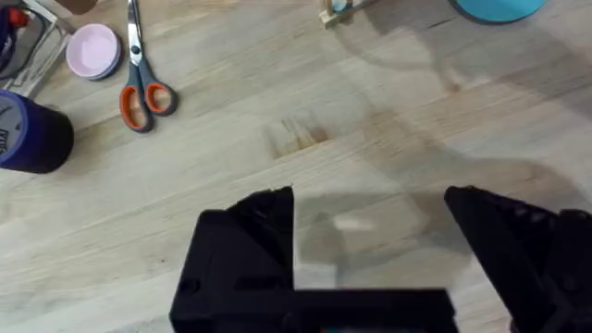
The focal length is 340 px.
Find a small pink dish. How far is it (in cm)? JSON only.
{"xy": [93, 50], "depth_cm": 48.0}
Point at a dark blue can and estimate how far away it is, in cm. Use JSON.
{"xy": [32, 134], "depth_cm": 41.3}
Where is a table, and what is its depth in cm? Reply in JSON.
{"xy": [370, 139], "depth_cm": 40.6}
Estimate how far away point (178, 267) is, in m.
0.422
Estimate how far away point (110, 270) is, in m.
0.437
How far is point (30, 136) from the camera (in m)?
0.411
